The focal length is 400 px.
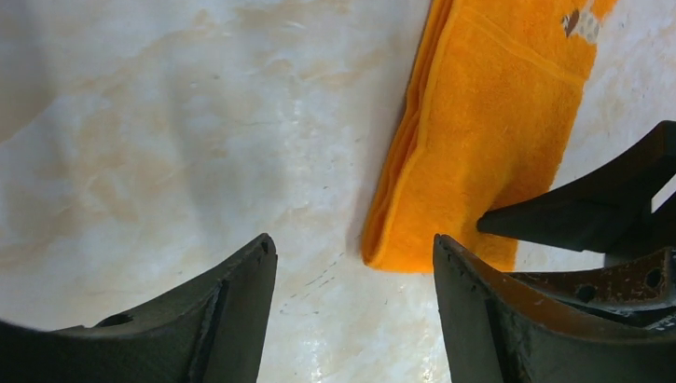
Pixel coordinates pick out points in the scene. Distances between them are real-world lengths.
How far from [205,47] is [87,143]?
2.23 inches

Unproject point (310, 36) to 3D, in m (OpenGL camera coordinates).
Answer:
(-0.012, 0.069, -0.180)

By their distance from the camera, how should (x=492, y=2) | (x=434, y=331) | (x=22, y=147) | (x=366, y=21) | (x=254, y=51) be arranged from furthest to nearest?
(x=434, y=331) > (x=492, y=2) > (x=366, y=21) > (x=254, y=51) > (x=22, y=147)

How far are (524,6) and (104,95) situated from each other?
22.0cm

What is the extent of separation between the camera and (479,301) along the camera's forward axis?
0.093 m

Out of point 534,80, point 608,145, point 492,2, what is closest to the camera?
point 492,2

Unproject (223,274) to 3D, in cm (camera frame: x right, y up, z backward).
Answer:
(-2.9, -2.1, -10.3)

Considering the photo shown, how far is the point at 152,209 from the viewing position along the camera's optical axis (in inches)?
6.59

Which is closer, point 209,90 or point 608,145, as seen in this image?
point 209,90

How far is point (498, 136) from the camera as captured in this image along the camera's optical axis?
0.242 meters

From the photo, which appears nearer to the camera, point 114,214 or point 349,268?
point 114,214

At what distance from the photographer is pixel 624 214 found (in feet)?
0.668

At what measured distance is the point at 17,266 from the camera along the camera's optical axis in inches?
5.92

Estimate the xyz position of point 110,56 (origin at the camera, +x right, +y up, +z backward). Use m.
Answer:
(-0.082, 0.049, -0.147)

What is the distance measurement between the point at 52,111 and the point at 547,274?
0.741 ft

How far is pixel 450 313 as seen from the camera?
12.1 cm

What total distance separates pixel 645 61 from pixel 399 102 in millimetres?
259

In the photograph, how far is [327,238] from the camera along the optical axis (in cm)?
21.4

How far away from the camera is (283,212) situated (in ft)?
0.647

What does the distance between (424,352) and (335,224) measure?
0.434 ft

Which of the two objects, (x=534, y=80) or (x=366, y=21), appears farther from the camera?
(x=534, y=80)

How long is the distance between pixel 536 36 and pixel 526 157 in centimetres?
7.4

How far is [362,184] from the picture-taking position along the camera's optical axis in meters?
0.215
